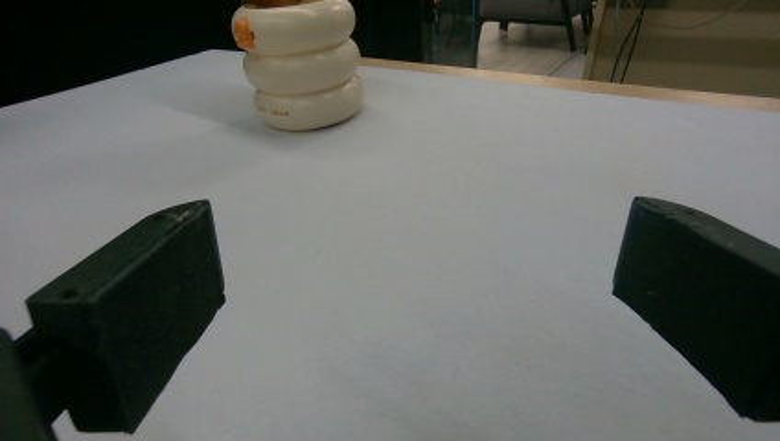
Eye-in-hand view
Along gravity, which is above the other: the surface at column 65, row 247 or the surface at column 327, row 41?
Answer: The surface at column 327, row 41.
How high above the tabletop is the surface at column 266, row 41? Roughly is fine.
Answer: 8 cm.
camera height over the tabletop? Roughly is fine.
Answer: 14 cm.
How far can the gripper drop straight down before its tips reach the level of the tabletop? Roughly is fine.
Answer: 7 cm.
